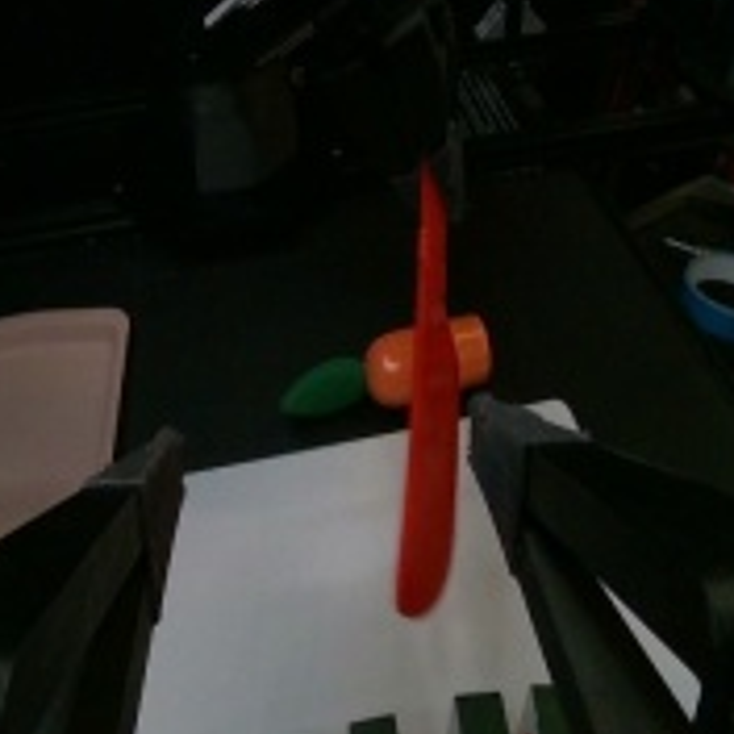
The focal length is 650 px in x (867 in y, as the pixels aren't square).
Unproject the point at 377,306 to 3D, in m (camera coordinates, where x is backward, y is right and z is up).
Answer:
(-0.440, 0.006, 0.031)

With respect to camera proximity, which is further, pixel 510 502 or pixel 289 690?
pixel 289 690

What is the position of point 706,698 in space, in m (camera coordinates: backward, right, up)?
(-0.079, 0.039, -0.029)

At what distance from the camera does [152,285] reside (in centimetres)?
46.3

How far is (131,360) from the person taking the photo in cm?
41.7

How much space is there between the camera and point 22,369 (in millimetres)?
411

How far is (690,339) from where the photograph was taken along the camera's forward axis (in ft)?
1.352

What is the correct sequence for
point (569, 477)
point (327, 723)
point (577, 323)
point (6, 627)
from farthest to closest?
point (577, 323)
point (327, 723)
point (569, 477)
point (6, 627)

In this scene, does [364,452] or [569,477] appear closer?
[569,477]

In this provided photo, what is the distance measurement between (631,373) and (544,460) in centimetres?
30.9

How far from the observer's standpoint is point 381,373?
14.51 inches

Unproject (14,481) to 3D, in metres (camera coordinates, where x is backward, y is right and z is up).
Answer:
(-0.355, -0.202, -0.050)

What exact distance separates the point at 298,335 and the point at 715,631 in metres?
0.360

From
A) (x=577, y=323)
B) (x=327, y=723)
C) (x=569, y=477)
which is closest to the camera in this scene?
(x=569, y=477)

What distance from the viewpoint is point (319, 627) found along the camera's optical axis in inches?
11.64

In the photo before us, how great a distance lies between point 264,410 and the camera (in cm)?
38.5

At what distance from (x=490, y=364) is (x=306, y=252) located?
16.2cm

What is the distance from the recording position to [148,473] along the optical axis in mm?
108

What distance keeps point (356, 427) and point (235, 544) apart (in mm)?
89

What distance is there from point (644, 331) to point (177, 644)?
0.309 m

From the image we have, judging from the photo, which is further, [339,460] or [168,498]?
[339,460]

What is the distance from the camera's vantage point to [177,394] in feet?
1.296

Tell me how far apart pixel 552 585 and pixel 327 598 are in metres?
0.198
